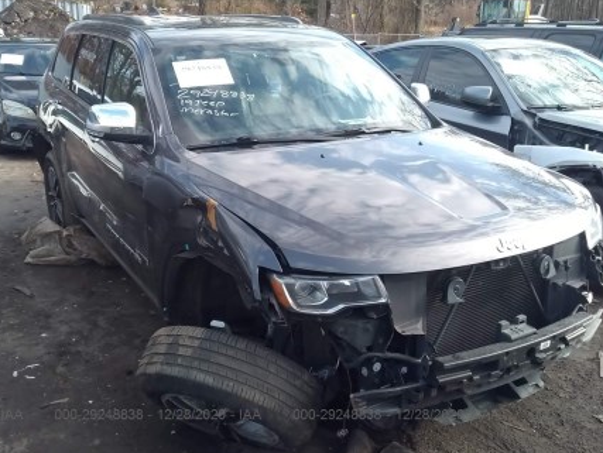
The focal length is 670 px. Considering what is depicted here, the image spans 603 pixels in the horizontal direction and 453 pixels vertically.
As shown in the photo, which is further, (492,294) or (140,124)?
(140,124)

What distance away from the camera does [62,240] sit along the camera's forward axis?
18.3 feet

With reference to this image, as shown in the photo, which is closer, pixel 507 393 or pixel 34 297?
pixel 507 393

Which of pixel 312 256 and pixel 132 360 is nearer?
pixel 312 256

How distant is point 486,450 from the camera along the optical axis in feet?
10.7

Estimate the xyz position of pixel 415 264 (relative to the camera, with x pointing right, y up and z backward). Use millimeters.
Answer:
(438, -147, -2576)

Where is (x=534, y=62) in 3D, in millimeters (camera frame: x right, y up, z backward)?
(2165, 1521, -6326)

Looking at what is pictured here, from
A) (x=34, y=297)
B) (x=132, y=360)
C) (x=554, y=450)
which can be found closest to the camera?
(x=554, y=450)

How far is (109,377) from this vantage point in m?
3.84

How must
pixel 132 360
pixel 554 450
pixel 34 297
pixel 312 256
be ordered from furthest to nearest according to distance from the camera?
pixel 34 297 → pixel 132 360 → pixel 554 450 → pixel 312 256

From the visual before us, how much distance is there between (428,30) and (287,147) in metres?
33.0

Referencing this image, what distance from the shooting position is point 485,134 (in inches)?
240

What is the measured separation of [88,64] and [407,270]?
3342 mm

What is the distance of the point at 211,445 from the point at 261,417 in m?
0.77

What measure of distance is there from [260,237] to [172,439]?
1.25 metres

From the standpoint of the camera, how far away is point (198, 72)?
12.4ft

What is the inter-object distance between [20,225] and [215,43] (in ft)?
12.1

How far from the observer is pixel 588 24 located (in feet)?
28.6

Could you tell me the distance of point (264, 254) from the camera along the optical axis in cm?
263

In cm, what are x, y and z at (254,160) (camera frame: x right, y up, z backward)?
(-23, 32, -328)

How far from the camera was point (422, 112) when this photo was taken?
14.0 feet

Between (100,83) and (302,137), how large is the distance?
172 cm

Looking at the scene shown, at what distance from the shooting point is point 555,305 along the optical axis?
10.3 feet
